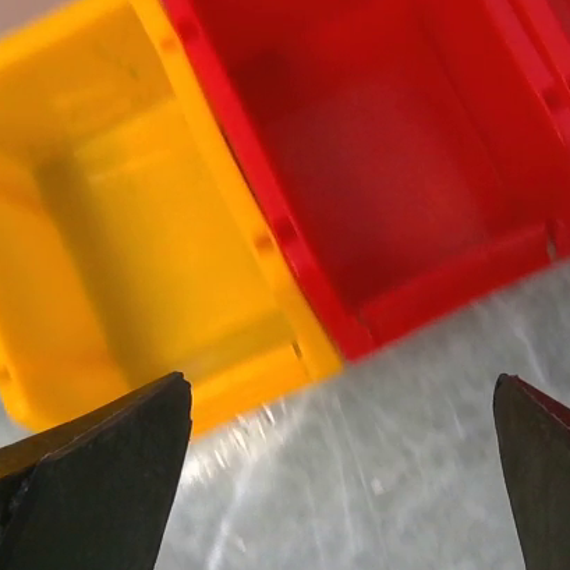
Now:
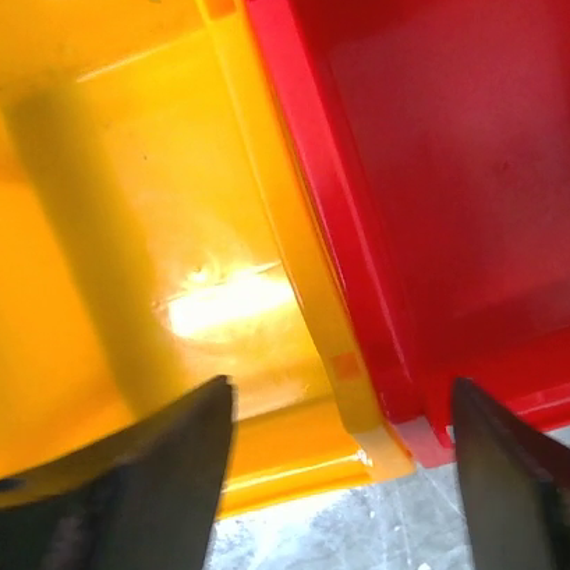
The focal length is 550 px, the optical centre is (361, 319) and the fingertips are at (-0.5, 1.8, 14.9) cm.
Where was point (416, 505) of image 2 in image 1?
[360, 427]
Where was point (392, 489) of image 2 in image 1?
[339, 416]
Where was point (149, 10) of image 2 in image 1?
[131, 84]
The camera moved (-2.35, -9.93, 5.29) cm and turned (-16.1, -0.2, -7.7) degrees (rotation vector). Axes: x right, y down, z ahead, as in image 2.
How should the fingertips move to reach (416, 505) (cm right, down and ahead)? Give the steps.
Match in image 1: (360, 427)
Lens distortion: small
With the camera's turn undone = (360, 427) rotated by (16.1, 0.2, 7.7) degrees = (358, 270)
Disparity in y = 270 - 505 = -235 px
Pixels from centre = 270 - 319 = -49 px
Depth = (focal length × move down - pixels from centre × move ahead) / disparity = (550 × (-9.93) - (-49) × 5.29) / (-235) = (-5461.5 - (-259.21)) / (-235) = -5202.29 / (-235) = 22.1 cm
Right of the camera = (x - centre x) × depth / focal length = (416 - 361) × 22.1 / 550 = 2.2 cm
Down from the camera = (y - centre y) × depth / focal length = (505 - 319) × 22.1 / 550 = 7.5 cm
Offset = (right, down, depth) - fingertips = (2.2, 7.5, 22.1) - (-0.5, 1.8, 14.9) = (2.7, 5.7, 7.2) cm
Between the fingers? no
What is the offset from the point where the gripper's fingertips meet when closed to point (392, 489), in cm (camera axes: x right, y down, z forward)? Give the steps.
Match in image 1: (339, 416)
Lens distortion: small
With the camera's turn undone = (339, 416) rotated by (16.1, 0.2, 7.7) degrees = (339, 257)
Disparity in y = 257 - 489 = -232 px
Pixels from centre = 257 - 319 = -62 px
Depth = (focal length × move down - pixels from centre × move ahead) / disparity = (550 × (-9.93) - (-62) × 5.29) / (-232) = (-5461.5 - (-327.98)) / (-232) = -5133.52 / (-232) = 22.1 cm
Right of the camera = (x - centre x) × depth / focal length = (392 - 361) × 22.1 / 550 = 1.2 cm
Down from the camera = (y - centre y) × depth / focal length = (489 - 319) × 22.1 / 550 = 6.8 cm
Offset = (right, down, depth) - fingertips = (1.2, 6.8, 22.1) - (-0.5, 1.8, 14.9) = (1.7, 5.0, 7.2) cm
Between the fingers? no
